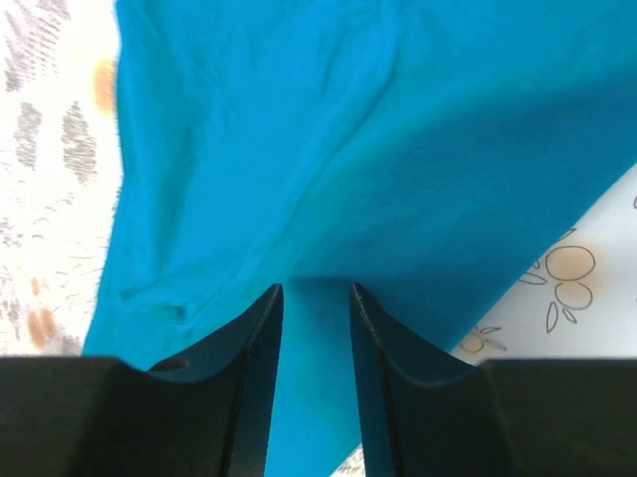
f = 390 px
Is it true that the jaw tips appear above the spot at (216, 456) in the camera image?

yes

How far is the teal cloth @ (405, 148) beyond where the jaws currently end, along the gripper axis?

approx. 31 millimetres

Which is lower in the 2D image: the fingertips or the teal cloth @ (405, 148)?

the fingertips

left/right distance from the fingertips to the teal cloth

right 31 millimetres

